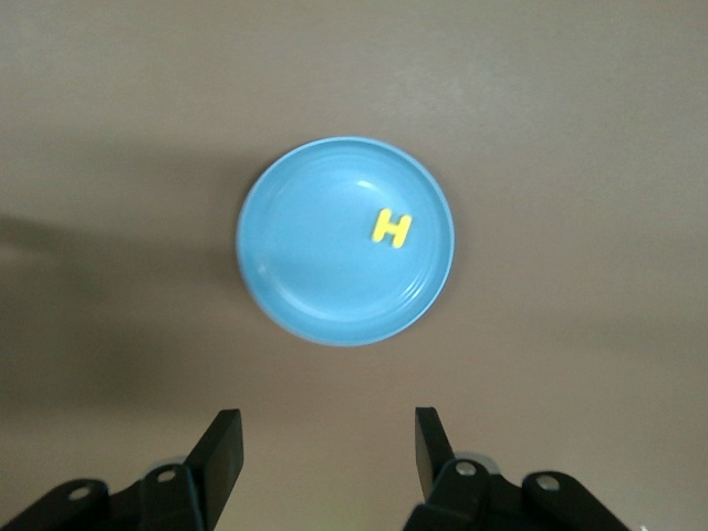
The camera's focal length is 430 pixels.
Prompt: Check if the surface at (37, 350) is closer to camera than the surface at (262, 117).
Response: nope

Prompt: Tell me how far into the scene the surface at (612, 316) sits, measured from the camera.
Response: 45cm

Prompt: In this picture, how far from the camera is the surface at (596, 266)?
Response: 43cm

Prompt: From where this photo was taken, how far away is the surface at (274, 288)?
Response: 41cm

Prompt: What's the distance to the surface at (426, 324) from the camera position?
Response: 44cm

